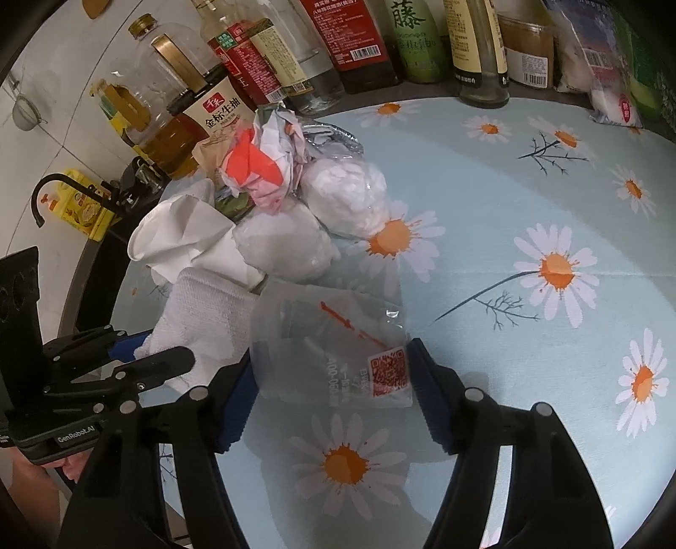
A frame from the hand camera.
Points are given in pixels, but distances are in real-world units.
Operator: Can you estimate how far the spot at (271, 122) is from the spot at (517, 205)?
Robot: I get 15.0 cm.
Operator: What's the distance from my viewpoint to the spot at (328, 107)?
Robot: Around 25.2 cm.
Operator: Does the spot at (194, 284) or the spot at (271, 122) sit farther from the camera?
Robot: The spot at (194, 284) sits farther back.
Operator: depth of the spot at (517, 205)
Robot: It's about 12.8 cm away.
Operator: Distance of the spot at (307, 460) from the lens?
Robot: 11.9 cm from the camera.
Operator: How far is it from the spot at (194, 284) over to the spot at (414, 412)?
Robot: I'd say 13.5 cm.
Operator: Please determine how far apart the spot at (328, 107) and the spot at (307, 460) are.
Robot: My estimate is 32.8 cm.
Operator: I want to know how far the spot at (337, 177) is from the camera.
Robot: Roughly 11.9 cm.
